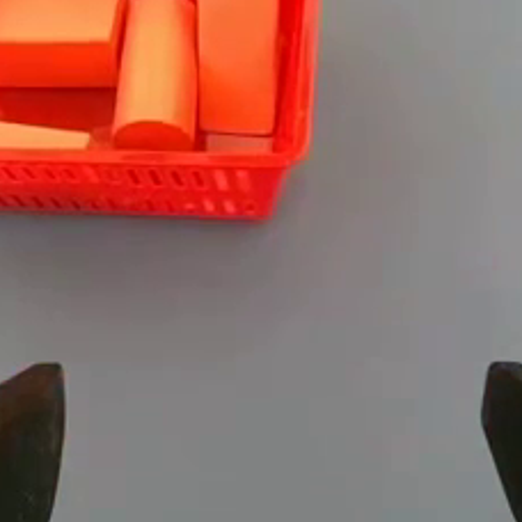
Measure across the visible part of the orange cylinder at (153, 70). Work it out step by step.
True size ≈ 2.7 cm
Opposite edges: (119, 68), (196, 73)
Size in pixels = sqrt((196 - 119)^2 + (73 - 68)^2) = 77 px
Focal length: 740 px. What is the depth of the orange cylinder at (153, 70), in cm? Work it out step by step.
Depth = focal length * true size / size in pixels = 740 * 2.7 / 77 = 25.9 cm
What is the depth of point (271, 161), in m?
0.21
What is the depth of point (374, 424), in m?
0.23
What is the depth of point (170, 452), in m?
0.23
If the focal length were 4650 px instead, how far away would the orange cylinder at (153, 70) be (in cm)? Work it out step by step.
Depth = focal length * true size / size in pixels = 4650 * 2.7 / 77 = 163.1 cm
